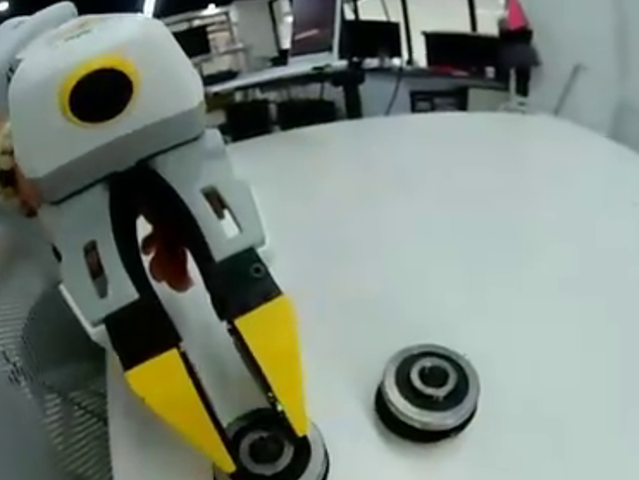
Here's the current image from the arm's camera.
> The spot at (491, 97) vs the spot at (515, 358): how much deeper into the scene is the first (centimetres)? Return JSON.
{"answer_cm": 184.8}
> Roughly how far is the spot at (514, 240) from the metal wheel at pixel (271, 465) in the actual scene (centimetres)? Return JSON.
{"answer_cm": 25.0}
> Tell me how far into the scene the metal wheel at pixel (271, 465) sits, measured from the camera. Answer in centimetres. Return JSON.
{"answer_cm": 10.6}
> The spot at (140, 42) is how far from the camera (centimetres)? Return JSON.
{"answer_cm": 10.0}
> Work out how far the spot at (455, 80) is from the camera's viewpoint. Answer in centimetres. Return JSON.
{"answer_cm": 194.6}
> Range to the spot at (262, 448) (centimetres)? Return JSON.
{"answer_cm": 11.1}
